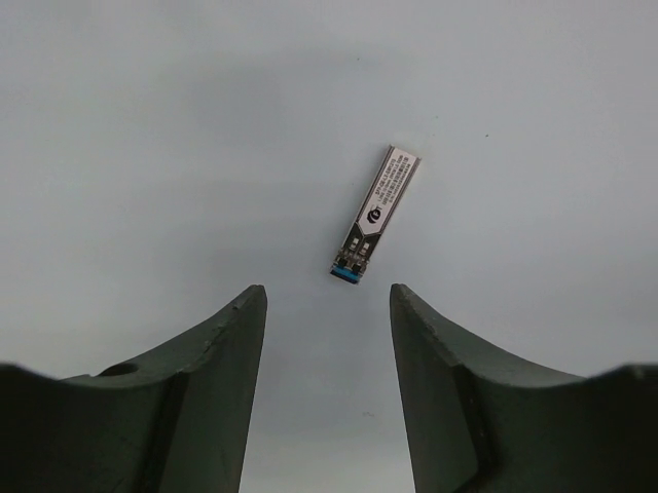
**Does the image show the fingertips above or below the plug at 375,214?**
below

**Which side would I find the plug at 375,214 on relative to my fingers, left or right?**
right

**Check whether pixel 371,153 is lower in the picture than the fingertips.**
no

